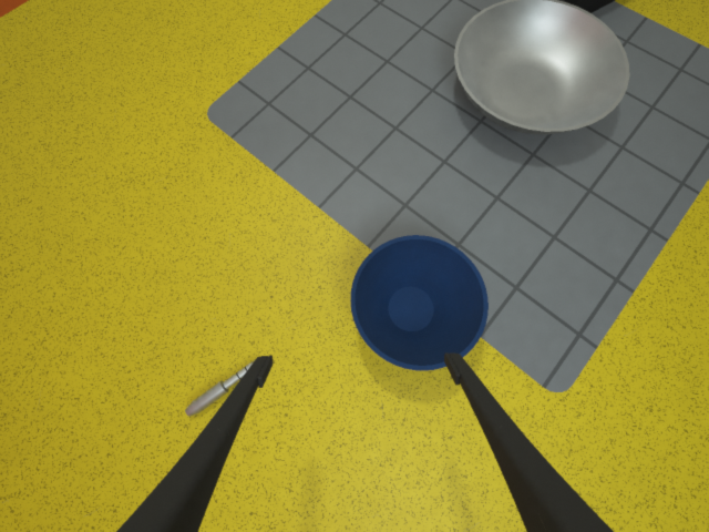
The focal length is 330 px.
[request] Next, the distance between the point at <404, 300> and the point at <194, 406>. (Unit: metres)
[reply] 0.176
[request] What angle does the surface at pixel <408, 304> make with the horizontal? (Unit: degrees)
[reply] 0
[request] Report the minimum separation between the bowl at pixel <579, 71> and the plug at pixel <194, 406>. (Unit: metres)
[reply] 0.273
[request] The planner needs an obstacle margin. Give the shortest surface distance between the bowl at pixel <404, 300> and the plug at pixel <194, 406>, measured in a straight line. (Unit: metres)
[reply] 0.088
